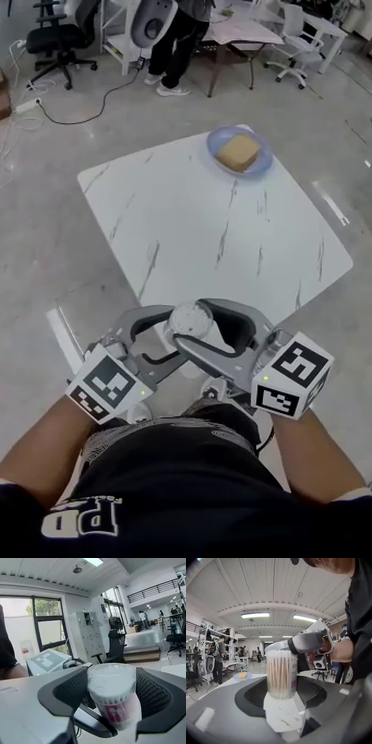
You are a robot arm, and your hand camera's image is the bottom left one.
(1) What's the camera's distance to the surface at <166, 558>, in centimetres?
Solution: 100.8 cm
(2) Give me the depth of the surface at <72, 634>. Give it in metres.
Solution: 2.813 m
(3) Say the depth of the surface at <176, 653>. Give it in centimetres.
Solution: 174.6 cm
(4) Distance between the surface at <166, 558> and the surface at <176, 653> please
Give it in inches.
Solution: 112.3 in
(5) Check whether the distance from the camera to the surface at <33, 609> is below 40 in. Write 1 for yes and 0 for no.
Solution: 0
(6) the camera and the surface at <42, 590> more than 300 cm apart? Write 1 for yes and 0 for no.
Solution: 0
